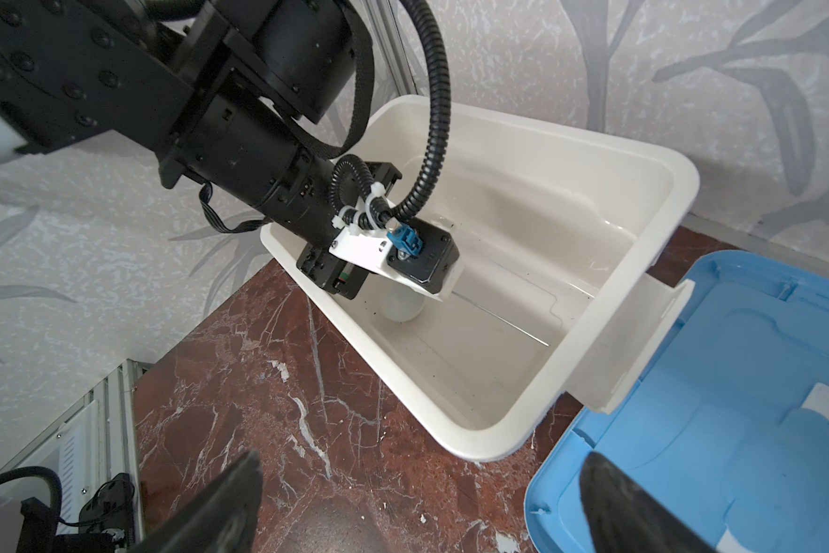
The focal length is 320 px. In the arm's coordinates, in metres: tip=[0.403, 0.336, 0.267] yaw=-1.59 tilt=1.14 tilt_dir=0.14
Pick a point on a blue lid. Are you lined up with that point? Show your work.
Blue lid: at (724, 435)
Where the gripper would land if lowered straight down: (505, 512)
Offset right in the image ≈ 0.185 m
Offset up in the image ≈ 0.045 m
Image right, in the arm's axes = (cos(yaw), sin(yaw)) = (cos(-1.59), sin(-1.59)) = (-0.019, -1.000)
Image up, in the arm's axes = (-sin(yaw), cos(yaw)) = (1.000, -0.019)
Move = offset right · image right + offset up · image up = 0.185 · (-0.019, -1.000) + 0.045 · (1.000, -0.019) = (0.041, -0.186) m
Goal = tip + move = (0.403, 0.336) + (0.041, -0.186) = (0.444, 0.150) m
Distance to move = √(0.041² + (-0.186)²) = 0.190 m
Lined up (within 0.02 m)? 0.190 ≥ 0.02, so no
